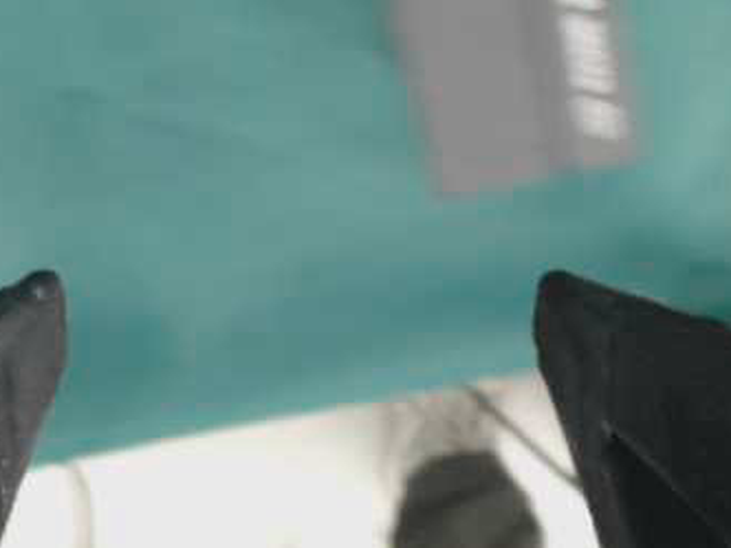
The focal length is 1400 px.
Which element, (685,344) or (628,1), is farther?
(628,1)

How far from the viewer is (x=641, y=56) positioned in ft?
1.439

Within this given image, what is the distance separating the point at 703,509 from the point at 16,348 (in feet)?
0.233

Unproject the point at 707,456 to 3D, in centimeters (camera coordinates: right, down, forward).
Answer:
(2.8, 1.5, 11.5)

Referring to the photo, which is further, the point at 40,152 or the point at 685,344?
the point at 40,152

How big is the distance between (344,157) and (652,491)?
1.019 ft

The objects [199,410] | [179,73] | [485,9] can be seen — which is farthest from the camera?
[199,410]

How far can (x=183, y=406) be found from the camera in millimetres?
486

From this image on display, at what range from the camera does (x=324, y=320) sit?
474 millimetres

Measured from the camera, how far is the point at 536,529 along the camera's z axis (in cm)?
113.9

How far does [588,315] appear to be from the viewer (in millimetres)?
146

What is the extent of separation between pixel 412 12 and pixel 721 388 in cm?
22.2

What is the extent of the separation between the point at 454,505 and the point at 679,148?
72.0cm

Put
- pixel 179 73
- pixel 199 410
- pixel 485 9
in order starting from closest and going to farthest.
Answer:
pixel 485 9 → pixel 179 73 → pixel 199 410

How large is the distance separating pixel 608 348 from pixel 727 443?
30 millimetres

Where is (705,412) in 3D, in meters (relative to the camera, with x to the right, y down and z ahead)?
(0.027, 0.011, 0.115)

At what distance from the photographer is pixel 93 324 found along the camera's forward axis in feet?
1.525

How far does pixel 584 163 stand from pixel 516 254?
0.120 meters

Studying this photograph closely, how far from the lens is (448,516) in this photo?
1.135 metres

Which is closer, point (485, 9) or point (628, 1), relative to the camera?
point (485, 9)

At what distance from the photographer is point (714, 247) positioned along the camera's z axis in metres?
0.480

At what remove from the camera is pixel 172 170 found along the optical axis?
43.8 centimetres

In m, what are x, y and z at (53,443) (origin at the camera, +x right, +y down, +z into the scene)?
(-0.109, 0.060, 0.488)
